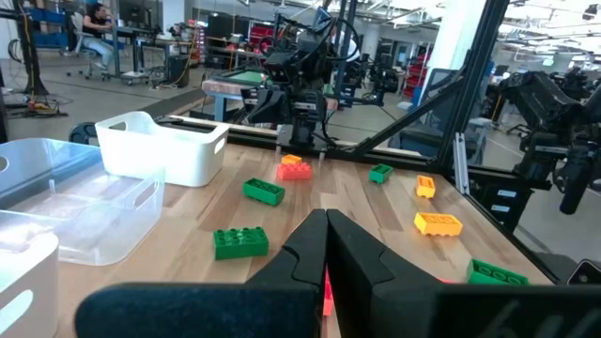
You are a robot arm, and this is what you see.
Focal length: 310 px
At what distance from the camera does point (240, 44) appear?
about 440cm
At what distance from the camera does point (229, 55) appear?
about 451cm
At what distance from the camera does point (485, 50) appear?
about 64cm
